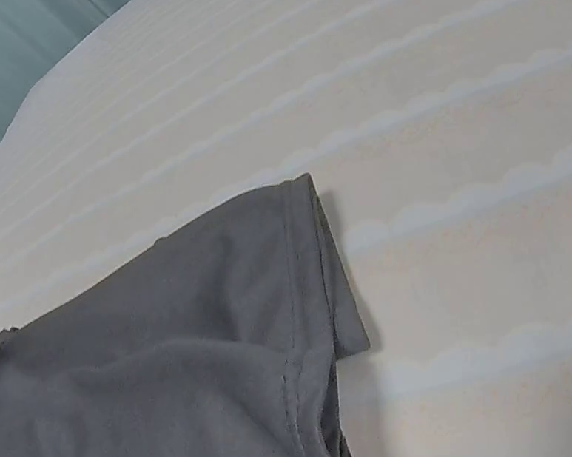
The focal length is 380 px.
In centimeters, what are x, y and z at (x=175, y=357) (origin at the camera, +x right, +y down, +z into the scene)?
(-4.8, 5.7, 15.9)

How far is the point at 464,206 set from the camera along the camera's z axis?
0.18 metres

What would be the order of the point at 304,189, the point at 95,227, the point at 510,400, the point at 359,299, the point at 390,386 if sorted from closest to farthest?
the point at 510,400 → the point at 390,386 → the point at 359,299 → the point at 304,189 → the point at 95,227

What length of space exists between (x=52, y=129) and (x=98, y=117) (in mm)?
222

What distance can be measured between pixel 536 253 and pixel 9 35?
1935mm

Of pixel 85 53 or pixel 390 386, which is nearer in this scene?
pixel 390 386

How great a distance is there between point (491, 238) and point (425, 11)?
0.21 meters

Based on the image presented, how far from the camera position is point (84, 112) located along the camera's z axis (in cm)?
59.6

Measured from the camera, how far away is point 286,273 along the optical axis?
7.16 inches

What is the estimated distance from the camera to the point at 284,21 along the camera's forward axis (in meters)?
0.40

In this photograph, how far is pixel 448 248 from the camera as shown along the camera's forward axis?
17.7 cm

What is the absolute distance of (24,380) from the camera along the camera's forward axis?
8.49 inches

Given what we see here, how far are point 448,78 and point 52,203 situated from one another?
0.44m

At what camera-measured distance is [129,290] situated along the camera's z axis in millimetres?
213

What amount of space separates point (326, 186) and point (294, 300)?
0.280ft

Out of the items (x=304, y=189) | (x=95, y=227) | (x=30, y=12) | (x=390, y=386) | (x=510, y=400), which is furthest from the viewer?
(x=30, y=12)

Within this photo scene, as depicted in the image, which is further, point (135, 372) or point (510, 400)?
point (135, 372)

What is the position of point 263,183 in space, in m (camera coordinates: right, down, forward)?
(-0.014, -0.030, 0.259)

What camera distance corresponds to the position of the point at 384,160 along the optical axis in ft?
0.74

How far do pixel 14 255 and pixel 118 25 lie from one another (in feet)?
2.63

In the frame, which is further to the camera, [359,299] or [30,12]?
[30,12]

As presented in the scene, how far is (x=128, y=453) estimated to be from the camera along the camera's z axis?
14.8cm

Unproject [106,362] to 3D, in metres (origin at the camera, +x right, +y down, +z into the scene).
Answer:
(-0.100, 0.074, 0.191)
